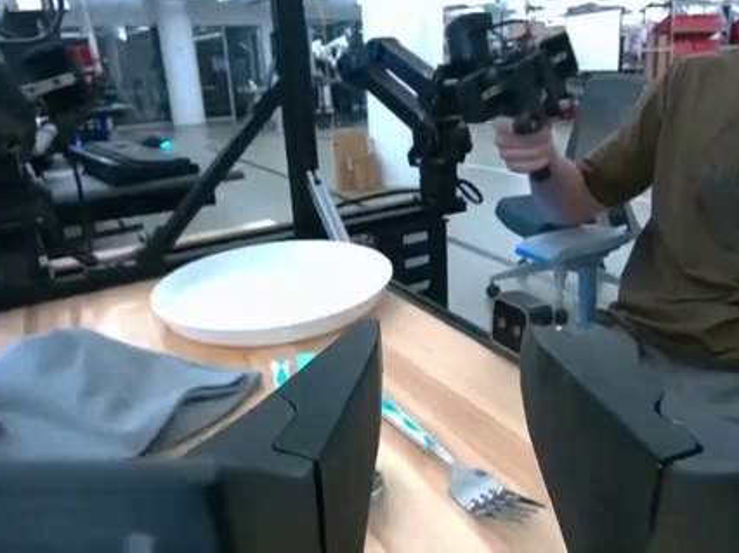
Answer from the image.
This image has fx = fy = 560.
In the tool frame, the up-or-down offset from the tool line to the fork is 194 millimeters down.
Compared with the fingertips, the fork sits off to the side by 38 millimeters to the right.
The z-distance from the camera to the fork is 328 millimeters.
